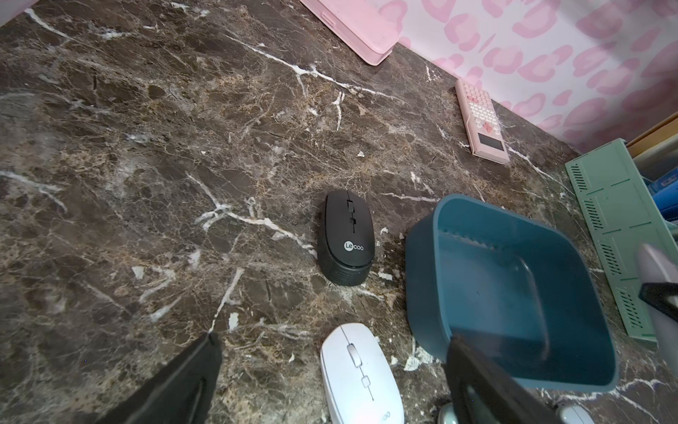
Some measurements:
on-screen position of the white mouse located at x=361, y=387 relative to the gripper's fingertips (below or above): below
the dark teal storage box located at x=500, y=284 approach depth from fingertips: 7 inches
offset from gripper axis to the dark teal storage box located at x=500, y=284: 9 inches right, 5 inches down
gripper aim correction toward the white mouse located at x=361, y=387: 1 inch right; 5 inches down
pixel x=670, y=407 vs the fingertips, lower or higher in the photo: lower
